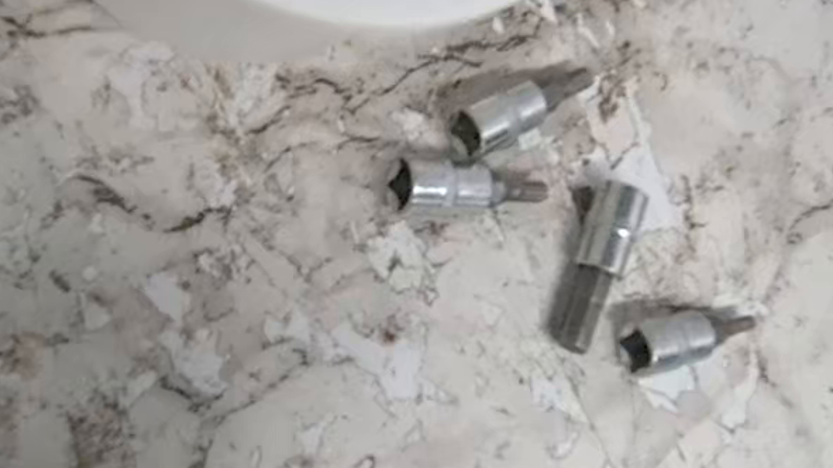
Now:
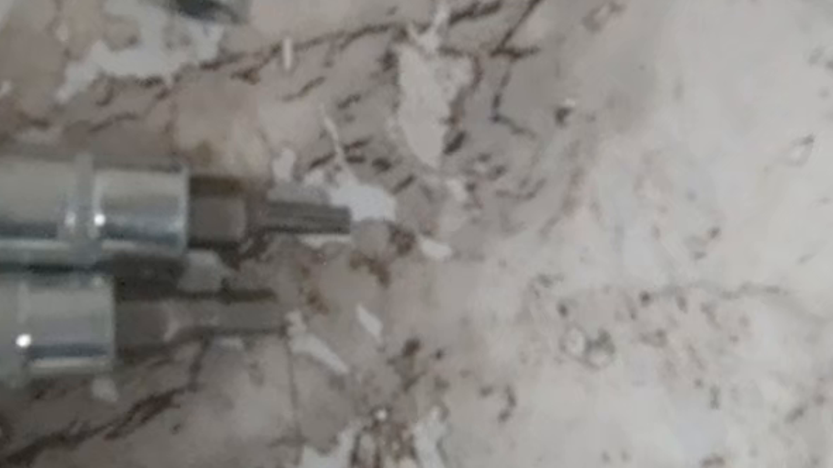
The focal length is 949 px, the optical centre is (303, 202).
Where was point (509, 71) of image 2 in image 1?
out of view
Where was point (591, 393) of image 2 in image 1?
[698, 88]
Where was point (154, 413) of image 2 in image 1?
[519, 44]
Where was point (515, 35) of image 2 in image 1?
out of view
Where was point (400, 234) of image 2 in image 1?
out of view
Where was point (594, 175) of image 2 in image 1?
out of view
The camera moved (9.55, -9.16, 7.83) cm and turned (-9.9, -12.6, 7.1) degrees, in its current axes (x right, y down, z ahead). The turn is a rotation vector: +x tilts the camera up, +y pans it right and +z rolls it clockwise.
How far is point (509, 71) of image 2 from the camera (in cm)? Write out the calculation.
Match in image 1: out of view, so can't triangulate
Estimated depth ≈ 10.2 cm
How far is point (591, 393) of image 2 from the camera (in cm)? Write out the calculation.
Match in image 1: (698, 88)
Lens distortion: small, but non-square pixels can throw off triangulation
Estimated depth ≈ 10.4 cm
